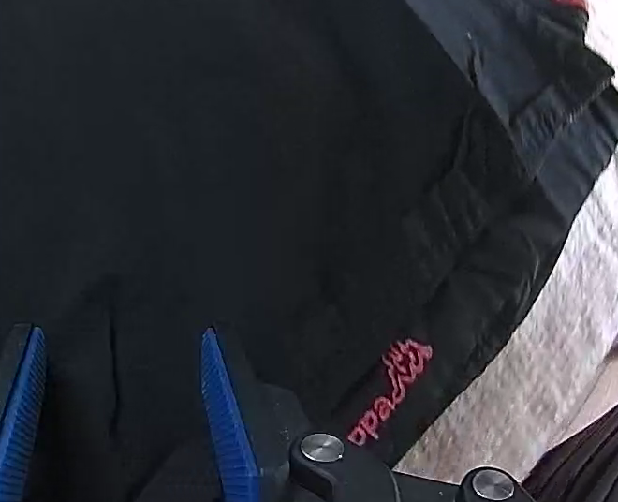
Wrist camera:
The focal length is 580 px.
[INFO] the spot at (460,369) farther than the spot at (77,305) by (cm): 4
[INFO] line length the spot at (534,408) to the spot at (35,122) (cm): 17
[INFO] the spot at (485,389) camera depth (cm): 17
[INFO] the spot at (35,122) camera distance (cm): 12
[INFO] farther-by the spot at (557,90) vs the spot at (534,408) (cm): 4
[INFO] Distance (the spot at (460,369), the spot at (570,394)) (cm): 7
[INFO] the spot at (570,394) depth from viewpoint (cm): 19
